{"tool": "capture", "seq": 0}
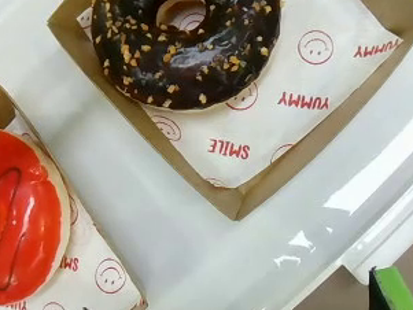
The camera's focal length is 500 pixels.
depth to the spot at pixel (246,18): 8.6 in.
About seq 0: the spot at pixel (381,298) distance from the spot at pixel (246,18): 5.5 in.
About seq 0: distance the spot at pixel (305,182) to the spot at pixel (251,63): 2.5 in.
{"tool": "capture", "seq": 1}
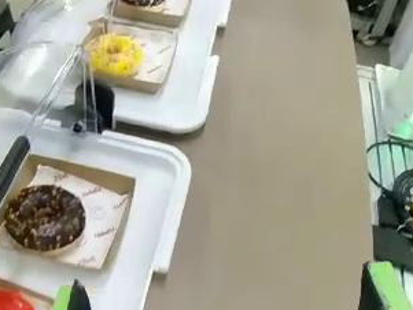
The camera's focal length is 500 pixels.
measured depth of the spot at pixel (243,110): 29.6 in.
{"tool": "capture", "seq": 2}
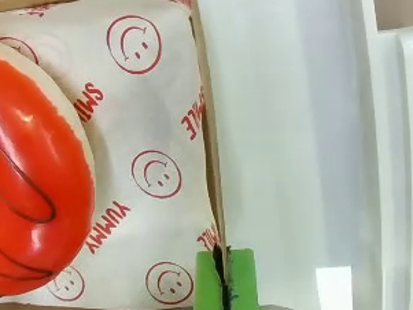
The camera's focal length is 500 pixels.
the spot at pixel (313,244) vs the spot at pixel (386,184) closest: The spot at pixel (386,184).
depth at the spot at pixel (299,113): 6.1 in.
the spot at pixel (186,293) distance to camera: 7.3 in.
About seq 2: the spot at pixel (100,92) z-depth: 6.2 in.
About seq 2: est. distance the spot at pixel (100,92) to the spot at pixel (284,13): 2.5 in.
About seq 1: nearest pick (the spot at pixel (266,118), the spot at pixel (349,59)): The spot at pixel (266,118).
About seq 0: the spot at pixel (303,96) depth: 9.5 in.
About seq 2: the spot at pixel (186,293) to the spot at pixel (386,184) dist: 3.4 in.
